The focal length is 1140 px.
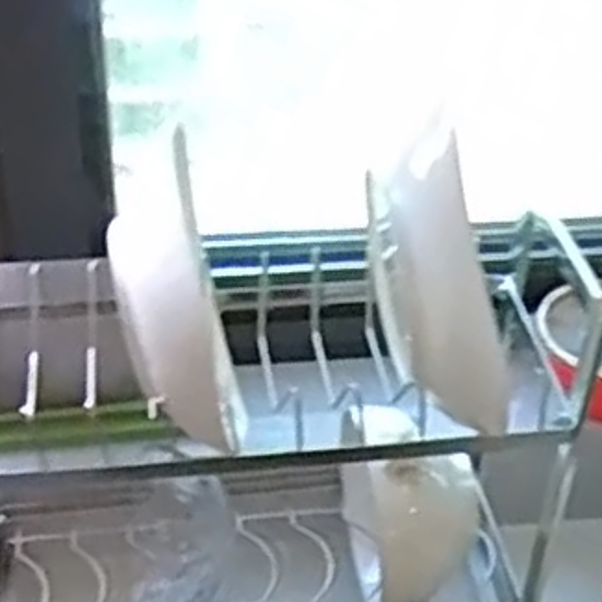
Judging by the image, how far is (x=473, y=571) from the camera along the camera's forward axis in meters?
0.741

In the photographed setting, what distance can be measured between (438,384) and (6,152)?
0.327 metres

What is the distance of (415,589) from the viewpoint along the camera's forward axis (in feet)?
2.271

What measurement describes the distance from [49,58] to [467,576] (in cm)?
42.3

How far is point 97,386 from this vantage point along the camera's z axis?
2.136ft

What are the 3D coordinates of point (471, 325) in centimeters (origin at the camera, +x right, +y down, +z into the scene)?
(8.2, 1.2, 54.8)

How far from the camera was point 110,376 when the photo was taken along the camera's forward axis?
665 mm

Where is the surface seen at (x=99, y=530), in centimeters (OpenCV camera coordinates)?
(-13.5, 15.4, 75.6)

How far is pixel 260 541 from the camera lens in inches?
30.03

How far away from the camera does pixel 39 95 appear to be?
2.328 feet

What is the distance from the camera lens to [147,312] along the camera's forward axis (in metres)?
0.538

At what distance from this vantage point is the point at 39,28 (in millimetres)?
685

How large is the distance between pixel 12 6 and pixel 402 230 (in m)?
0.288

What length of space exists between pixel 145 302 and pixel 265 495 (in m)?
0.272

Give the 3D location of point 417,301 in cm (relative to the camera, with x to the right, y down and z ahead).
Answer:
(5.6, 0.0, 54.6)

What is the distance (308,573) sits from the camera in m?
0.766
